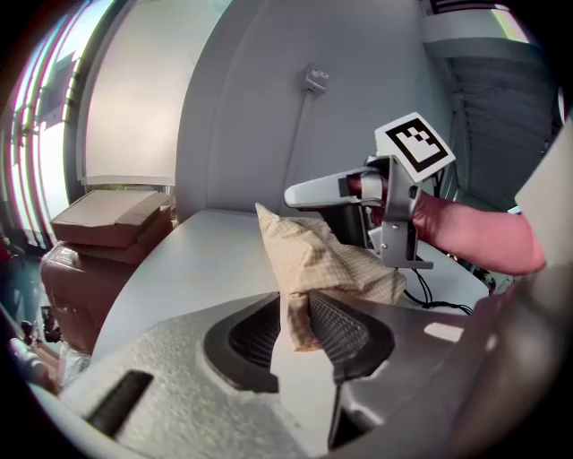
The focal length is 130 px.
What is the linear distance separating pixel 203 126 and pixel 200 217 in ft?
0.861

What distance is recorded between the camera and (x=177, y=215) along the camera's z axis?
36.0 centimetres

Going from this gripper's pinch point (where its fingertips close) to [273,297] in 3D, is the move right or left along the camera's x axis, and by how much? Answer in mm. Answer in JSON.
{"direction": "left", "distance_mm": 21}

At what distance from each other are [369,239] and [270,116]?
445mm

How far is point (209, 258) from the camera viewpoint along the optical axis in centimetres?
21.4

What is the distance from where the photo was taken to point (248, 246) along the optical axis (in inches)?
10.79

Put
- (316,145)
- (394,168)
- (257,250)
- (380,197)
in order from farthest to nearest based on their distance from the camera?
(316,145)
(257,250)
(380,197)
(394,168)

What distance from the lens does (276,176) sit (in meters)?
0.449

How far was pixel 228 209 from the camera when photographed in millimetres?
436

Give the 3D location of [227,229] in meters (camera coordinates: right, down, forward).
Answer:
(-0.154, 0.002, 0.318)

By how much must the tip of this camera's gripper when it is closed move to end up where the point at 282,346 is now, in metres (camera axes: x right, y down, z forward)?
(-0.016, 0.071, 0.005)

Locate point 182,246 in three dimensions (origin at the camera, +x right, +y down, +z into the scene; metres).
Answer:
(-0.206, 0.036, 0.217)

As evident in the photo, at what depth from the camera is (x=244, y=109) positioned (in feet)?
1.037

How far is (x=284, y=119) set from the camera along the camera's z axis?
371mm

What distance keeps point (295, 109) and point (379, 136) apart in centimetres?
40.9

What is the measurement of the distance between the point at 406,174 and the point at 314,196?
94 millimetres

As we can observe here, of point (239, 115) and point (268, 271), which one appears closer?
point (268, 271)

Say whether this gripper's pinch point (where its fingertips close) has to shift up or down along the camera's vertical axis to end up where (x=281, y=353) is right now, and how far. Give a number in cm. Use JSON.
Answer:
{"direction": "down", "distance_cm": 7.4}

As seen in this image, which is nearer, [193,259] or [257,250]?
[193,259]

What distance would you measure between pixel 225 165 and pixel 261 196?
159 mm

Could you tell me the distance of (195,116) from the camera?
0.265 metres

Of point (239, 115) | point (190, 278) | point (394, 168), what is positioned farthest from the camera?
point (239, 115)

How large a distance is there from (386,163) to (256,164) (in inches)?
15.39

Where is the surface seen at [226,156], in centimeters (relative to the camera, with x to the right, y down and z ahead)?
(-19.2, -21.9, 36.2)

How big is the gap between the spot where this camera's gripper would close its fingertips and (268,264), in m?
0.138

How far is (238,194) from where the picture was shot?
1.407ft

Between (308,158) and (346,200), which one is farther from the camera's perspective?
(308,158)
